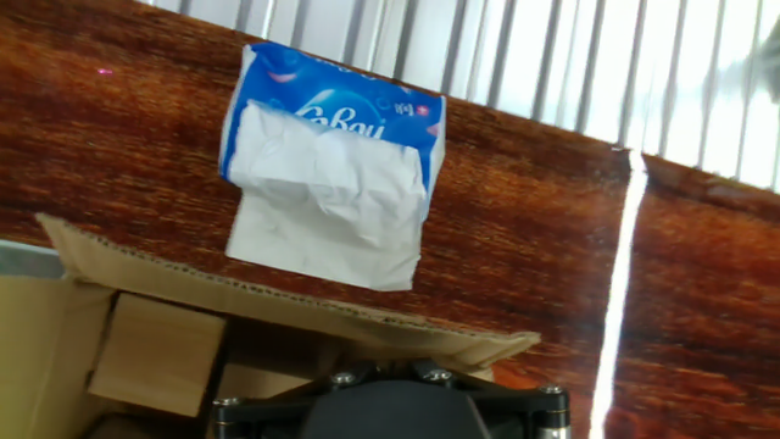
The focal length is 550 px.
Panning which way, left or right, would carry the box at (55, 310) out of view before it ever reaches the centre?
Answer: right
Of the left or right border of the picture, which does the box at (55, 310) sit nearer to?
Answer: left
